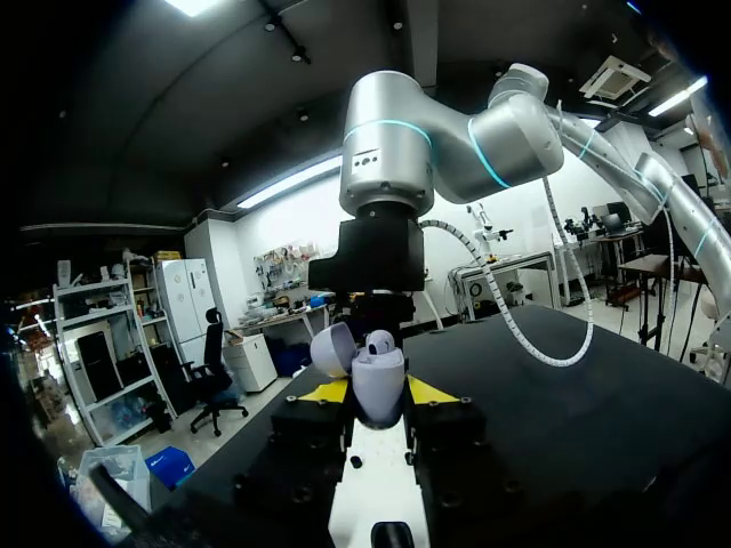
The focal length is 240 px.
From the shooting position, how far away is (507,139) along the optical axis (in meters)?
0.188

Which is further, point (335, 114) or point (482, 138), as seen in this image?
point (335, 114)

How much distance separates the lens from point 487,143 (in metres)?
0.205

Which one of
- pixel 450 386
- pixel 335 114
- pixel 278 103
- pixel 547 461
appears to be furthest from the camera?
pixel 335 114

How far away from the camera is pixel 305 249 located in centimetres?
325.0

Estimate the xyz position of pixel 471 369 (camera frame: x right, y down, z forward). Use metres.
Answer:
(0.156, 0.144, 0.387)

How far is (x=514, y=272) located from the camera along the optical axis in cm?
285.7

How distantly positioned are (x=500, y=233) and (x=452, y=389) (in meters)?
2.405

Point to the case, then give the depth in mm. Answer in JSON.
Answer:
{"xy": [377, 387], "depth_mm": 100}

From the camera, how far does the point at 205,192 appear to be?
2963 millimetres

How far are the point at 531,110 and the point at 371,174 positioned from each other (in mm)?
189

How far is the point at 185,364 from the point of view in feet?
5.778

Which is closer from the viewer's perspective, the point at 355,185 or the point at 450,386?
the point at 355,185

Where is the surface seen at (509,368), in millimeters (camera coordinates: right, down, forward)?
(209, 133, 341)

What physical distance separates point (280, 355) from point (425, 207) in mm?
3007

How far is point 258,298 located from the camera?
3.318 meters

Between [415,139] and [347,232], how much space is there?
0.113m

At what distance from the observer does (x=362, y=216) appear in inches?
8.37
